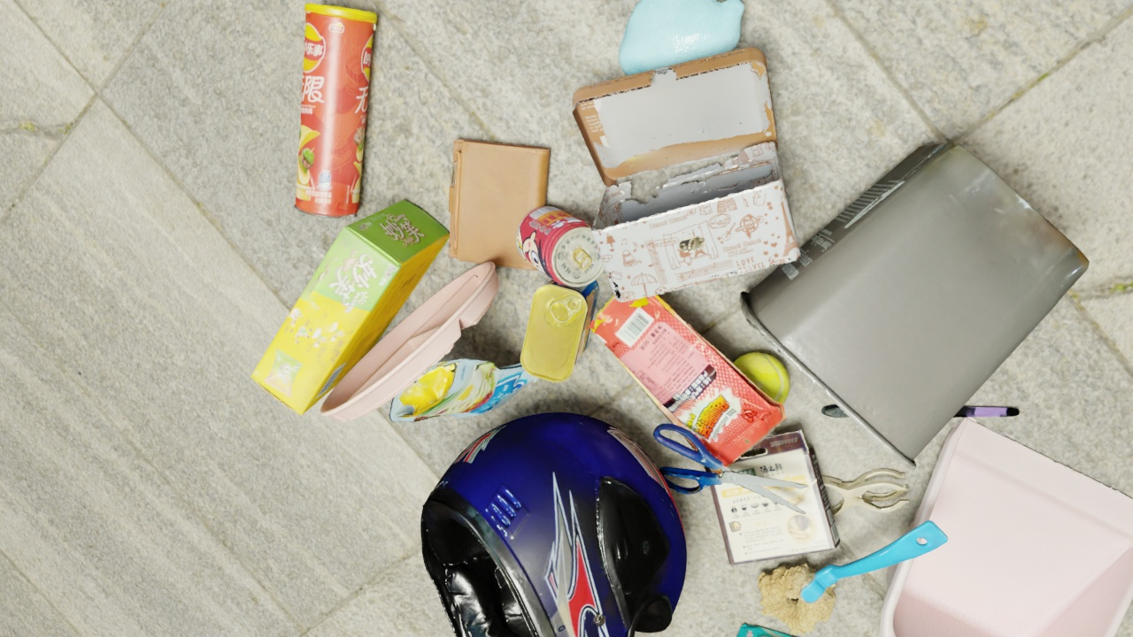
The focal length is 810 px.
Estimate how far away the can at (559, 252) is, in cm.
82.2
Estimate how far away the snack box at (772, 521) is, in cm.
85.9
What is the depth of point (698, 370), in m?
0.789
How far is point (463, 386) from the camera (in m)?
0.835
